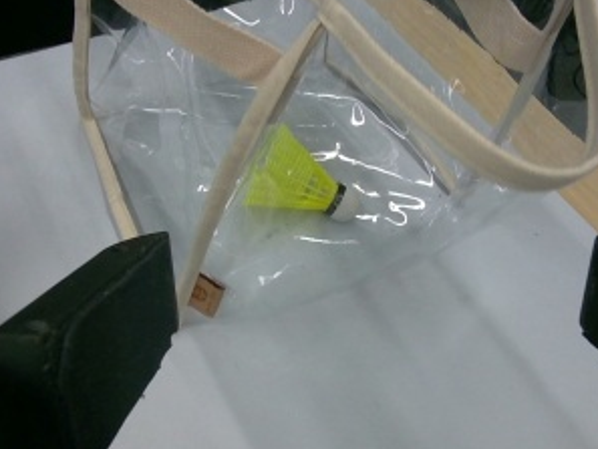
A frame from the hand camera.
depth to point <284, 250> (cm) = 32
pixel of the shuttlecock = <301, 182>
measured distance point <115, 385> to point <562, 236> (cm) = 36
